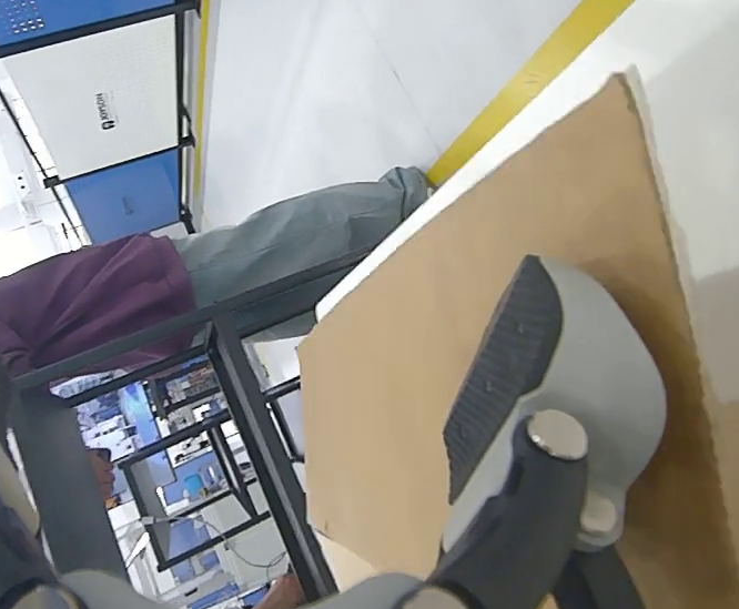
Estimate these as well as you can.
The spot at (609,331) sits 94 millimeters from the camera.
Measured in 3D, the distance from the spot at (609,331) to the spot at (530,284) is 16 millimeters.
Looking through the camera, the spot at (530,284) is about 105 millimeters away.
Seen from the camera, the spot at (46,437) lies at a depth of 759 millimeters.
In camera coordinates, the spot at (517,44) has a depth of 1037 millimeters.
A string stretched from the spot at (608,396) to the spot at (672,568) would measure 39 millimeters.
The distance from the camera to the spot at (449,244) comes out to 160 millimeters.
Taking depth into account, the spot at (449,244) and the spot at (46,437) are 820 millimeters apart.
